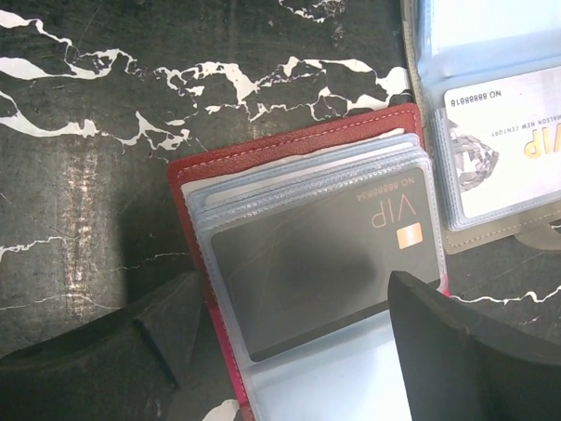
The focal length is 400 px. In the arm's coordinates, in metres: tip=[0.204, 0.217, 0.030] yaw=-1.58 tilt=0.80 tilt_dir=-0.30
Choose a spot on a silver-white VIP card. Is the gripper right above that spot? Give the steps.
Silver-white VIP card: pixel (528, 139)
Where the gripper would land: (278, 274)
Offset right in the image ≈ 0.113 m
Offset up in the image ≈ 0.051 m
Image right, in the arm's axes = (cos(yaw), sin(yaw)) = (cos(-1.58), sin(-1.58)) = (-0.009, -1.000)
Image up, in the arm's axes = (-sin(yaw), cos(yaw)) = (1.000, -0.009)
Move = offset right × image right + offset up × image up = 0.113 × (-0.009, -1.000) + 0.051 × (1.000, -0.009) = (0.050, -0.113) m
Goal = tip + move = (0.204, 0.217) + (0.050, -0.113) = (0.254, 0.104) m
Length of the move = √(0.050² + (-0.113)²) = 0.124 m
Lined up (within 0.02 m)? 0.124 ≥ 0.02, so no
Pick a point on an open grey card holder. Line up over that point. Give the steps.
Open grey card holder: pixel (546, 228)
Where the gripper would land: (278, 274)
Offset right in the image ≈ 0.142 m
Offset up in the image ≈ 0.010 m
Image right, in the arm's axes = (cos(yaw), sin(yaw)) = (cos(-1.58), sin(-1.58)) = (-0.009, -1.000)
Image up, in the arm's axes = (-sin(yaw), cos(yaw)) = (1.000, -0.009)
Move = offset right × image right + offset up × image up = 0.142 × (-0.009, -1.000) + 0.010 × (1.000, -0.009) = (0.009, -0.142) m
Goal = tip + move = (0.204, 0.217) + (0.009, -0.142) = (0.213, 0.075) m
Length of the move = √(0.009² + (-0.142)²) = 0.142 m
Lined up before the move (within 0.02 m)? 0.142 ≥ 0.02, so no
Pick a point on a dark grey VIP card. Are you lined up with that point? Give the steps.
Dark grey VIP card: pixel (324, 256)
Where the gripper would land: (278, 274)
Offset right in the image ≈ 0.018 m
Offset up in the image ≈ 0.005 m
Image right, in the arm's axes = (cos(yaw), sin(yaw)) = (cos(-1.58), sin(-1.58)) = (-0.009, -1.000)
Image up, in the arm's axes = (-sin(yaw), cos(yaw)) = (1.000, -0.009)
Move = offset right × image right + offset up × image up = 0.018 × (-0.009, -1.000) + 0.005 × (1.000, -0.009) = (0.005, -0.018) m
Goal = tip + move = (0.204, 0.217) + (0.005, -0.018) = (0.209, 0.199) m
Length of the move = √(0.005² + (-0.018)²) = 0.019 m
Lined up (within 0.02 m)? 0.019 < 0.02, so yes
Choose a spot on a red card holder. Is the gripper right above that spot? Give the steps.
Red card holder: pixel (184, 200)
Where the gripper would land: (278, 274)
Offset right in the image ≈ -0.032 m
Offset up in the image ≈ 0.027 m
Image right, in the arm's axes = (cos(yaw), sin(yaw)) = (cos(-1.58), sin(-1.58)) = (-0.009, -1.000)
Image up, in the arm's axes = (-sin(yaw), cos(yaw)) = (1.000, -0.009)
Move = offset right × image right + offset up × image up = -0.032 × (-0.009, -1.000) + 0.027 × (1.000, -0.009) = (0.027, 0.032) m
Goal = tip + move = (0.204, 0.217) + (0.027, 0.032) = (0.231, 0.249) m
Length of the move = √(0.027² + 0.032²) = 0.042 m
Lined up (within 0.02 m)? 0.042 ≥ 0.02, so no
